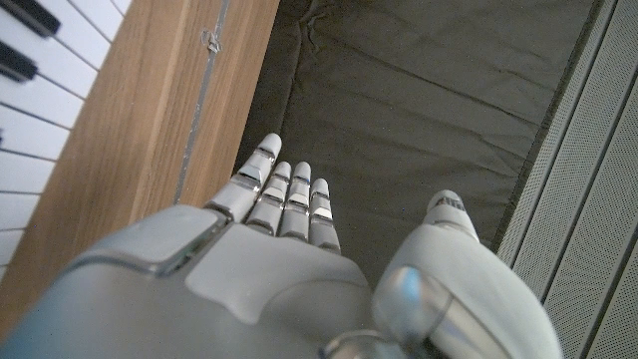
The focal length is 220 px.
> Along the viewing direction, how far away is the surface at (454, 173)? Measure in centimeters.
67.4
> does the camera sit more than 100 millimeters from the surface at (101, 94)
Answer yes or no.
Yes
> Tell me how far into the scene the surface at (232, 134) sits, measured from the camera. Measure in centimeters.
48.4
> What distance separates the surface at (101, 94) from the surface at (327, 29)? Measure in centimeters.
53.3
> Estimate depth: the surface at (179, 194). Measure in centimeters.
33.0
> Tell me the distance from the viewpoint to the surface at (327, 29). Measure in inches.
22.1
